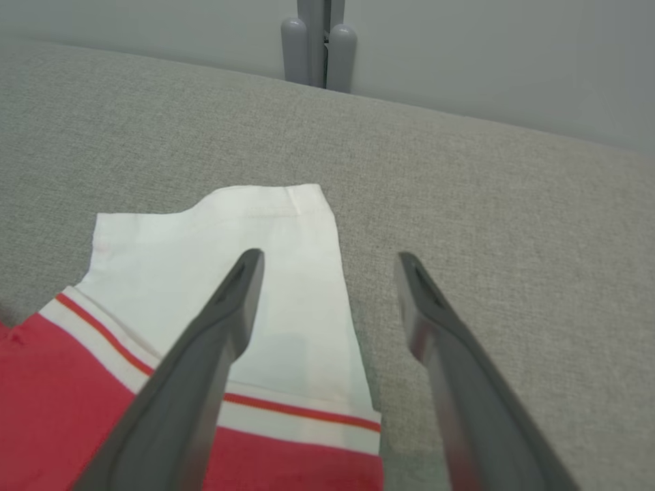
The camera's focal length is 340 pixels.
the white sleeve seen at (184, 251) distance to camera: 17cm.
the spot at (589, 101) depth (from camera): 45cm.
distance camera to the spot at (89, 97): 23cm.
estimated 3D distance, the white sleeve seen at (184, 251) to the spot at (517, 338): 18cm.
